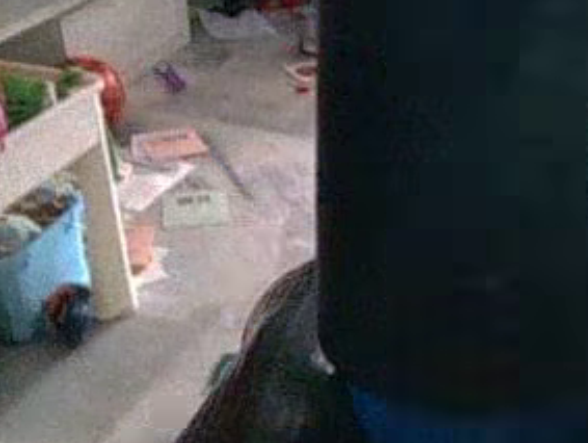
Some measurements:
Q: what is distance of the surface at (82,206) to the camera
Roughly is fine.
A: 5 ft
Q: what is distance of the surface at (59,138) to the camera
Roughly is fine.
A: 4 ft
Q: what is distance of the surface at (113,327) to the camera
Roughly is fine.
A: 5 ft
